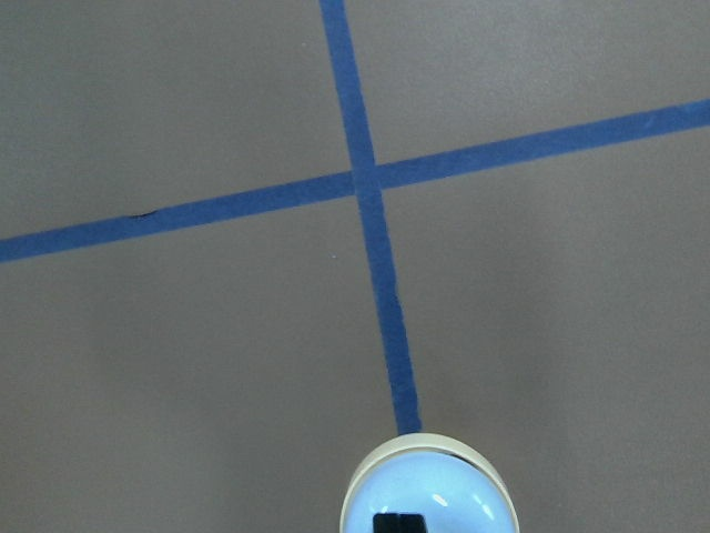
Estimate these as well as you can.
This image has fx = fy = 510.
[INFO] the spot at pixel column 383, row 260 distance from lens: 20.4 centimetres
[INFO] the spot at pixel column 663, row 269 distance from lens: 19.2 centimetres
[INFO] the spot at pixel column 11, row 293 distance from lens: 22.1 centimetres
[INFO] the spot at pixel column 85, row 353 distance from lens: 21.6 centimetres
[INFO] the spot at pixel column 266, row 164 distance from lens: 21.1 centimetres
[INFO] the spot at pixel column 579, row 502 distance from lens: 19.2 centimetres
